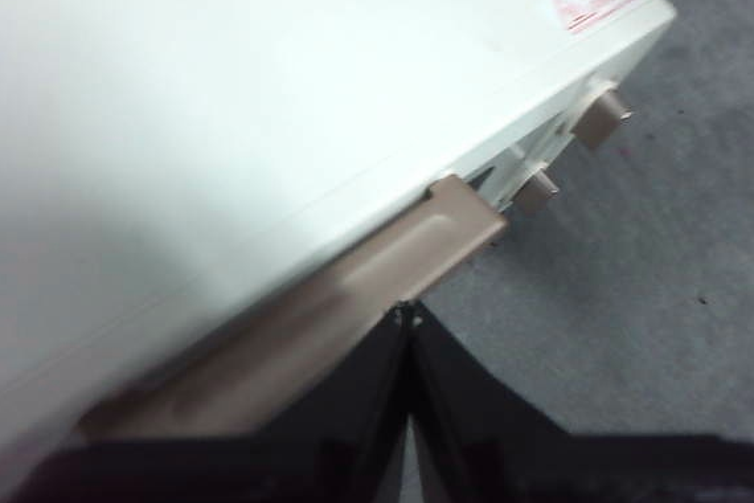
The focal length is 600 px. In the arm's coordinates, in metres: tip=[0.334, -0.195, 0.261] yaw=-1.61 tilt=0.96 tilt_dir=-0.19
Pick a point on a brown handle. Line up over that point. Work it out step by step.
Brown handle: pixel (299, 335)
Where the gripper would land: (379, 398)
Gap right in the image ≈ -0.022 m
Gap up in the image ≈ 0.018 m
Image right, in the arm's axes = (cos(yaw), sin(yaw)) = (cos(-1.61), sin(-1.61)) = (-0.039, -0.999)
Image up, in the arm's axes = (-sin(yaw), cos(yaw)) = (0.999, -0.039)
Move = gap right × image right + gap up × image up = -0.022 × (-0.039, -0.999) + 0.018 × (0.999, -0.039) = (0.019, 0.021) m
Goal = tip + move = (0.334, -0.195) + (0.019, 0.021) = (0.353, -0.174) m
Length of the move = √(0.019² + 0.021²) = 0.028 m
Lined up before the move (within 0.02 m)? 0.028 ≥ 0.02, so no
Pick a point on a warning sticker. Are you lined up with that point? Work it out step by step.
Warning sticker: pixel (593, 0)
Where the gripper would land: (379, 398)
Gap right in the image ≈ 0.088 m
Gap up in the image ≈ 0.172 m
Image right, in the arm's axes = (cos(yaw), sin(yaw)) = (cos(-1.61), sin(-1.61)) = (-0.039, -0.999)
Image up, in the arm's axes = (-sin(yaw), cos(yaw)) = (0.999, -0.039)
Move = gap right × image right + gap up × image up = 0.088 × (-0.039, -0.999) + 0.172 × (0.999, -0.039) = (0.168, -0.095) m
Goal = tip + move = (0.334, -0.195) + (0.168, -0.095) = (0.502, -0.290) m
Length of the move = √(0.168² + (-0.095)²) = 0.193 m
Lined up (within 0.02 m)? 0.193 ≥ 0.02, so no
